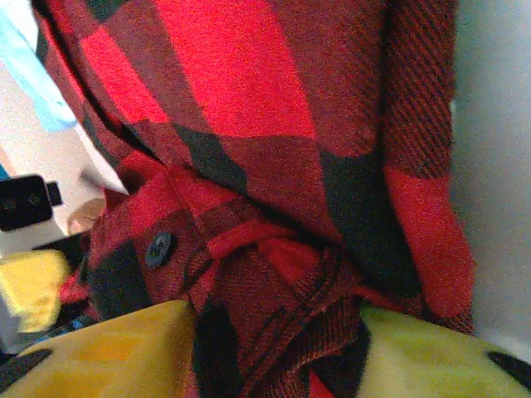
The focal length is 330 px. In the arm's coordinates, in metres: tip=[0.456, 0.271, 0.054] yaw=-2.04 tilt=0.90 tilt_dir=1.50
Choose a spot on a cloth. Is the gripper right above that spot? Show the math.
Cloth: pixel (56, 116)
Spot straight below the gripper: (268, 315)
Offset right in the picture: about -0.407 m
Offset up in the picture: about -0.117 m (measured in the arm's xy plane; from this camera angle, the point appears above the landing spot)
Picture right, in the arm's axes = (cos(yaw), sin(yaw)) = (cos(-2.04), sin(-2.04)) = (-0.452, -0.892)
Picture up, in the arm's axes = (-sin(yaw), cos(yaw)) = (0.892, -0.452)
Move = offset right * picture right + offset up * picture up = -0.407 * (-0.452, -0.892) + (-0.117) * (0.892, -0.452) = (0.080, 0.416) m
Goal = tip + move = (0.456, 0.271) + (0.080, 0.416) = (0.536, 0.687) m
Length of the move = sqrt(0.080^2 + 0.416^2) = 0.424 m
Lined up (within 0.02 m)? 0.424 >= 0.02, so no
